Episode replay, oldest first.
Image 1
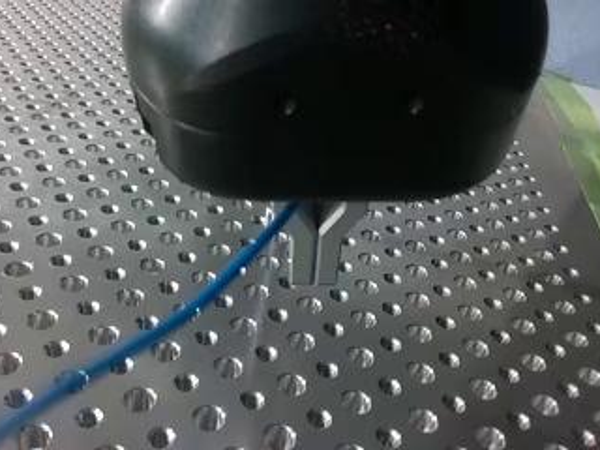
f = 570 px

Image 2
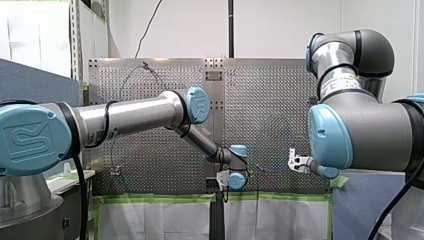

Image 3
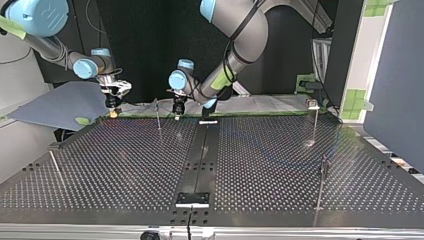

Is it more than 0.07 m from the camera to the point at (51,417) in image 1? Yes
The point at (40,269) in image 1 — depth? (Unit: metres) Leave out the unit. 0.194
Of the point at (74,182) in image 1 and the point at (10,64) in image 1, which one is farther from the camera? point at (10,64) in image 1
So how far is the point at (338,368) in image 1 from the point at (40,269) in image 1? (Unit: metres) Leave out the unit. 0.107
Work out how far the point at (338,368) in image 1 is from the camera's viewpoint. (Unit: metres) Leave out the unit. 0.181
